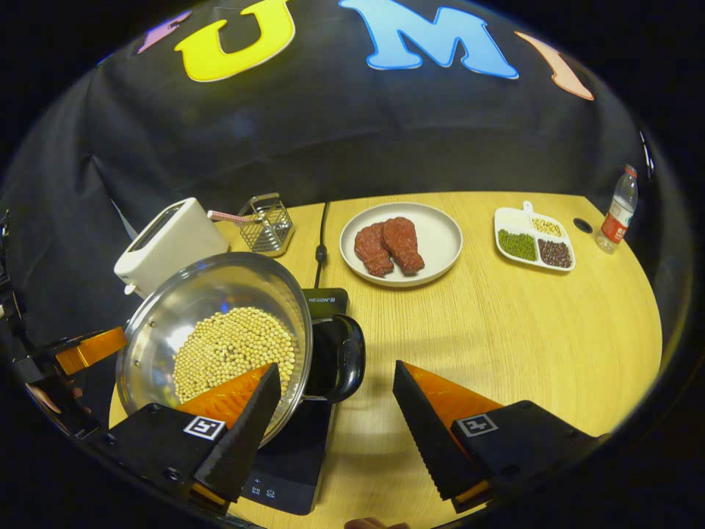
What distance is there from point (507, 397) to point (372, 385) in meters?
0.170

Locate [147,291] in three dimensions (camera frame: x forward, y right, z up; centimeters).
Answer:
(27.8, -33.7, -4.8)

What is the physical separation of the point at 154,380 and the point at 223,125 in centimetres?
57.8

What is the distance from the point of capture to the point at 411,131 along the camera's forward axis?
0.427 m

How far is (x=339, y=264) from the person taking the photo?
0.401 metres

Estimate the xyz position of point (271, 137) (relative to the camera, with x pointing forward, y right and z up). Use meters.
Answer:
(0.440, -0.177, 0.328)

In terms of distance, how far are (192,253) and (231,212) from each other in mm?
280

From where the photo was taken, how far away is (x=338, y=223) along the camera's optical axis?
1.618ft

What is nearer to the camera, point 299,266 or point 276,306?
point 276,306

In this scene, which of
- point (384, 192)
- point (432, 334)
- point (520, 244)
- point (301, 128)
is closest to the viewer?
point (432, 334)

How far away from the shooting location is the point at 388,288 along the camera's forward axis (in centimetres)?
34.9

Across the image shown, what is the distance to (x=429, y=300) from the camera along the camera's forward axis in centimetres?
31.9

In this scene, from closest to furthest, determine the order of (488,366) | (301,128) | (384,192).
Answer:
(488,366) < (301,128) < (384,192)

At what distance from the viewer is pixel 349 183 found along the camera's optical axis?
533mm

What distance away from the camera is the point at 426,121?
40.5 centimetres

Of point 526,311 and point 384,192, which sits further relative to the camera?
point 384,192

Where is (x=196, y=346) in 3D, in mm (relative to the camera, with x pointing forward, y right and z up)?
(220, -184, -110)

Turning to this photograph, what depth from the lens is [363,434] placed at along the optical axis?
0.653ft

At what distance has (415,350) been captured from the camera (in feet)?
0.884

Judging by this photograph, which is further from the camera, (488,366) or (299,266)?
(299,266)

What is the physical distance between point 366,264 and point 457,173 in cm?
36.1

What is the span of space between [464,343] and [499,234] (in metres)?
0.238

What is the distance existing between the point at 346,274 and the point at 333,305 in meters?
0.113
